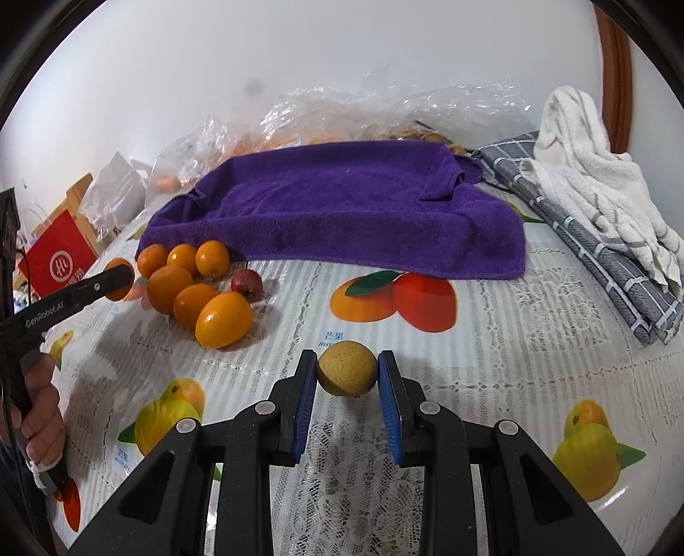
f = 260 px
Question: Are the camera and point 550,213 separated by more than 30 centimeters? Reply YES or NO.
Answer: NO.

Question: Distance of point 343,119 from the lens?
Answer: Approximately 35.2 centimeters.

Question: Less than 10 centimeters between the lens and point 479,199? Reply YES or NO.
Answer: NO.

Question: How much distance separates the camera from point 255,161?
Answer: Its depth is about 35.1 centimeters.

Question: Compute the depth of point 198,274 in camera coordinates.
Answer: The camera is 20.6 centimeters from point 198,274.

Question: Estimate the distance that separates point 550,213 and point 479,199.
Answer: My estimate is 9.8 centimeters.

